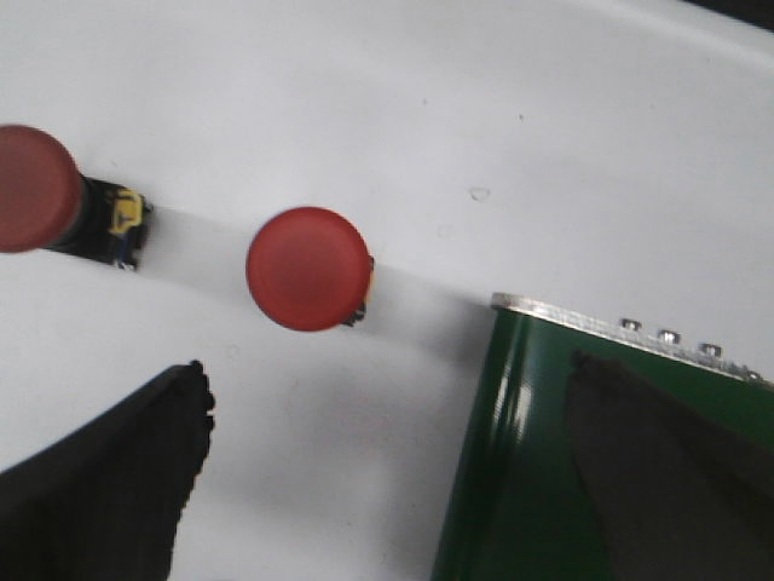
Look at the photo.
Prompt: What's the distance to the red round cap at (307,259) from the camera position?
Response: Estimated at 0.185 m.

Prompt: Looking at the red round cap at (307,259), how wide is it?
Response: Roughly 0.038 m.

